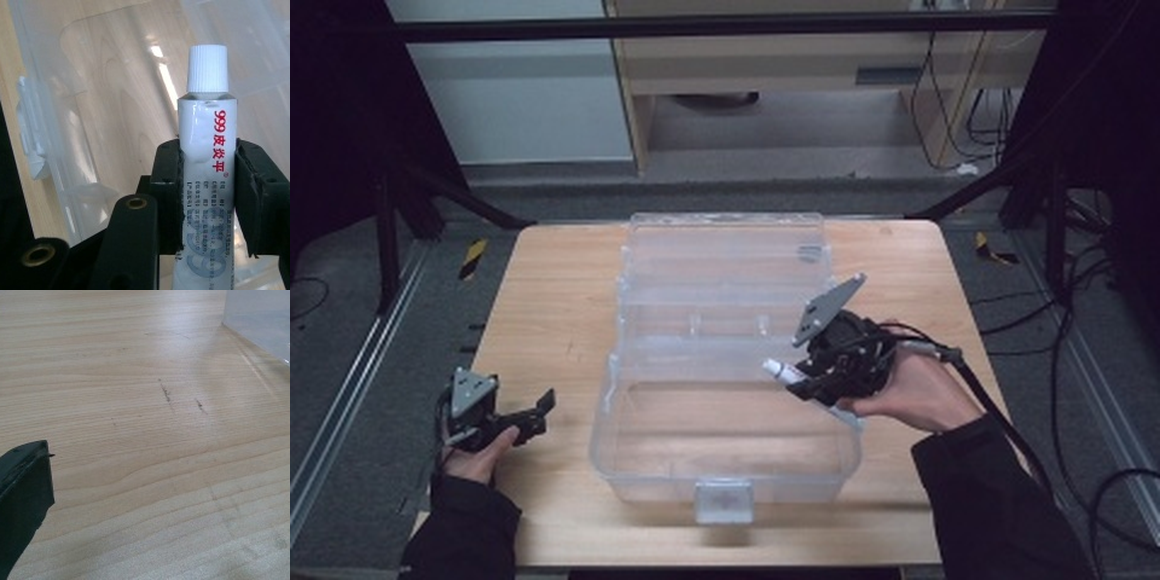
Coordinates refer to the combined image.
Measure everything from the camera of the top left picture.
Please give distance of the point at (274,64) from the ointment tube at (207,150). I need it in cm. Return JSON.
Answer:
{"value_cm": 25.7}
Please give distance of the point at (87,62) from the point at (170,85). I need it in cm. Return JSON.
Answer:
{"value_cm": 9.8}
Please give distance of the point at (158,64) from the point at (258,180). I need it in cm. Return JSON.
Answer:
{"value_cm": 24.9}
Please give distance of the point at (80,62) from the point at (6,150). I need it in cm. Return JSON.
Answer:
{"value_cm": 12.7}
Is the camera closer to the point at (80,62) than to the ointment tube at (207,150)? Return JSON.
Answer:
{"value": false}
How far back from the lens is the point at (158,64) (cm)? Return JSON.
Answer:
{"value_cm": 30.1}
